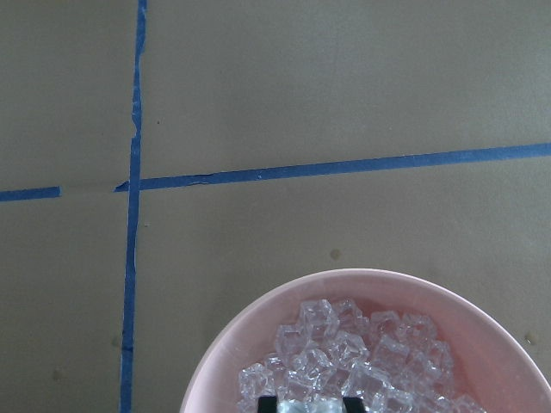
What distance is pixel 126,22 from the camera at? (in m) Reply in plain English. About 0.40m.
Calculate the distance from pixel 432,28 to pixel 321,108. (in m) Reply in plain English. Straight line: 0.12m.
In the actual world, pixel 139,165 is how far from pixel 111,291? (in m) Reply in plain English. Somewhere around 0.11m.
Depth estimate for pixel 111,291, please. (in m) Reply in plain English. Looks like 0.34m.
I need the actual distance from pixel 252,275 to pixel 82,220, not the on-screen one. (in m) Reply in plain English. approx 0.16m
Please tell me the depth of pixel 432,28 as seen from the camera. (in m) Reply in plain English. I'd estimate 0.35m.
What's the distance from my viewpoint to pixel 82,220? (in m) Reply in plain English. 0.36m or so.
